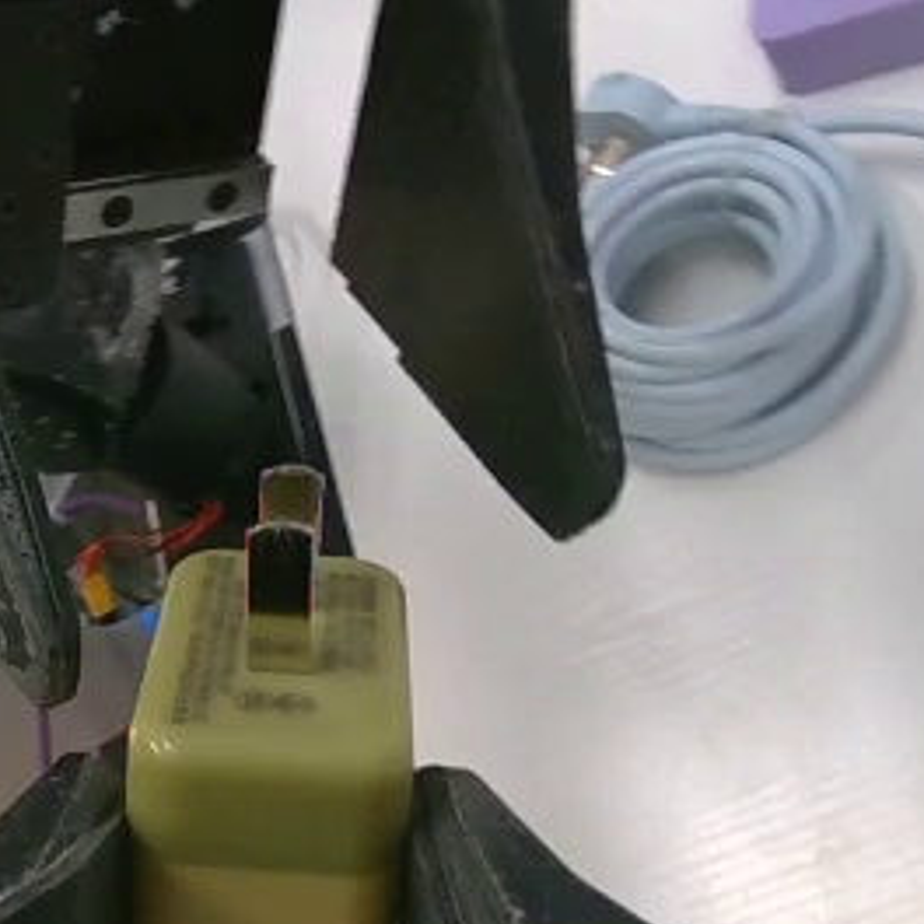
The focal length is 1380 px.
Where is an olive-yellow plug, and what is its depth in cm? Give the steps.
Location: (271, 824)
Endpoints: (127, 780), (411, 780)
Size in the image = 411 - 127 = 284 px
Physical size ≈ 2.5 cm
Distance from the camera = focal length × physical size / size in the image = 1380 × 2.5 / 284 = 12.1 cm
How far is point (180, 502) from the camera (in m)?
0.545
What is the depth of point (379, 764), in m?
0.125
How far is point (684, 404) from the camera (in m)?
0.407
